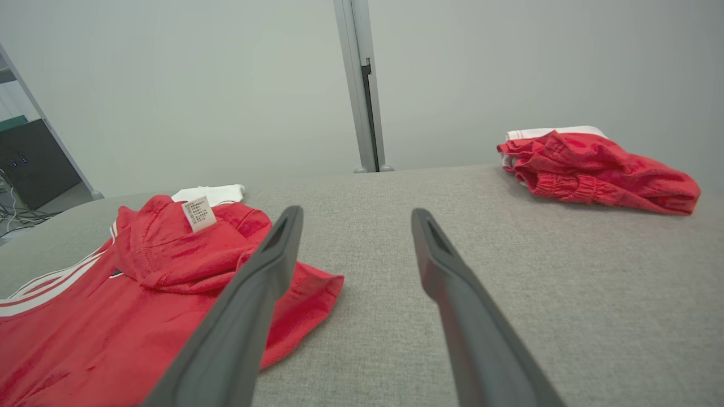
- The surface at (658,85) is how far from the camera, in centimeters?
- 51.2cm
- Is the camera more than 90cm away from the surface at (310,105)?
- no
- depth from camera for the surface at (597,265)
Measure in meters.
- 0.208m
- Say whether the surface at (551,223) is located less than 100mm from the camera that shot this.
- no
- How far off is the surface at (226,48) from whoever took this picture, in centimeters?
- 61.9cm
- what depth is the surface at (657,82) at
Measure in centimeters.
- 51.1cm
